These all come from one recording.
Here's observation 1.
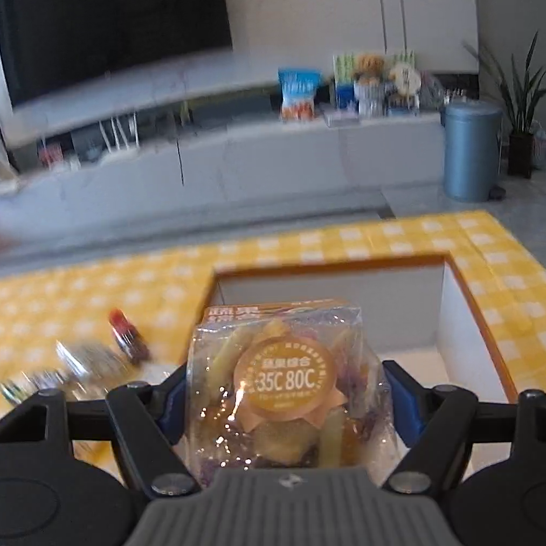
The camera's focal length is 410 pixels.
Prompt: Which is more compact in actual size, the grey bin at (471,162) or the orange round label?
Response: orange round label

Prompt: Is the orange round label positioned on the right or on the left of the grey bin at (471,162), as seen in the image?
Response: left

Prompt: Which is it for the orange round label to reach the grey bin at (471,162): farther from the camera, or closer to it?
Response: farther

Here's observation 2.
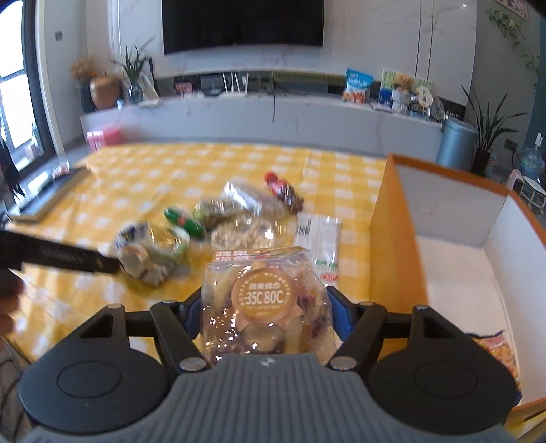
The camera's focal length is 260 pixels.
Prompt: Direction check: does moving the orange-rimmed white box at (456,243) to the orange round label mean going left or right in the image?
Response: left

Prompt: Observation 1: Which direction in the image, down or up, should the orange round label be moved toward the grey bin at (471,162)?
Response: up

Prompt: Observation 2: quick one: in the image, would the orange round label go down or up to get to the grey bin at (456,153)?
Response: up

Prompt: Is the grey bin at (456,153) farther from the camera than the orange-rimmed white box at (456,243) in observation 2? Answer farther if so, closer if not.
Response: farther

